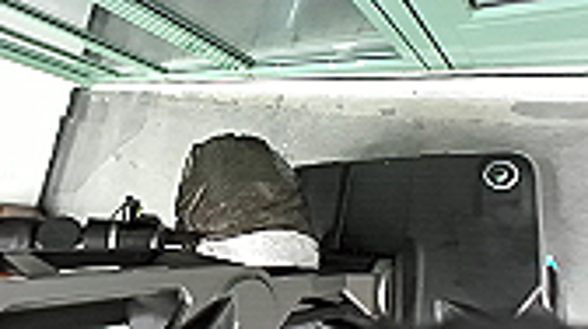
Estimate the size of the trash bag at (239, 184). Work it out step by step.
True size ≈ 24.1 cm
Endpoints: (179, 187), (294, 182)
Apparent size = √((294 − 179)² + (187 − 182)²) = 115 px
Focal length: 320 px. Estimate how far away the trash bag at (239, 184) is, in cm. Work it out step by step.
Depth = focal length × true size / apparent size = 320 × 24.1 / 115 = 67.1 cm
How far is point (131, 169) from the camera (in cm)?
234.8
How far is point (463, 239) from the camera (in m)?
0.585
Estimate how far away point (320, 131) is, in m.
1.216
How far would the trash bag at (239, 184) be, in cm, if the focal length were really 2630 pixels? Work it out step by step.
Depth = focal length × true size / apparent size = 2630 × 24.1 / 115 = 551.2 cm
